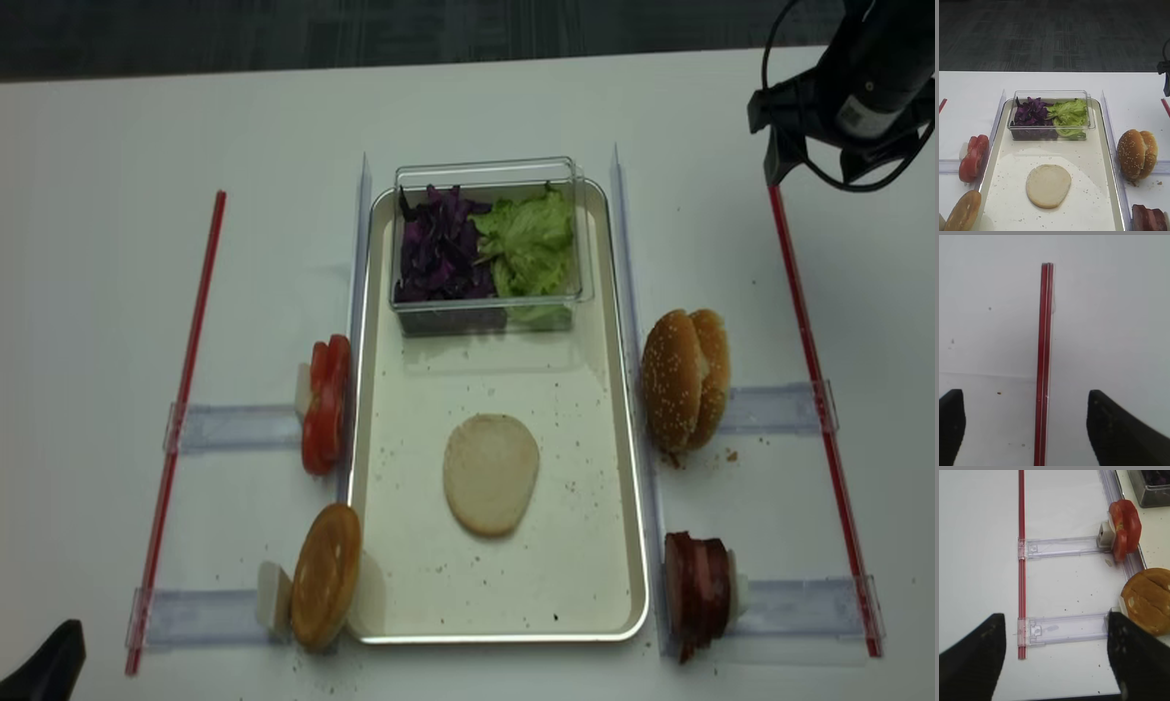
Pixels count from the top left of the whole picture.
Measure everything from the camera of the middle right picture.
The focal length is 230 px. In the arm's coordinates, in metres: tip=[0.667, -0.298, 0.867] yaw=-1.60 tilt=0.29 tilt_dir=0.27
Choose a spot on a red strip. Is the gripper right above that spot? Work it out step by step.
Red strip: at (1045, 360)
Spot straight below the gripper: (1034, 368)
Offset right in the image ≈ 0.010 m
Offset up in the image ≈ 0.007 m
Image right, in the arm's axes = (cos(yaw), sin(yaw)) = (cos(-1.60), sin(-1.60)) = (-0.029, -1.000)
Image up, in the arm's axes = (-sin(yaw), cos(yaw)) = (1.000, -0.029)
Move = offset right · image right + offset up · image up = 0.010 · (-0.029, -1.000) + 0.007 · (1.000, -0.029) = (0.007, -0.010) m
New position = tip + move = (0.667, -0.298) + (0.007, -0.010) = (0.674, -0.308) m
Distance to move = √(0.007² + (-0.010)²) = 0.012 m
Lined up (within 0.02 m)? 0.012 < 0.02, so yes
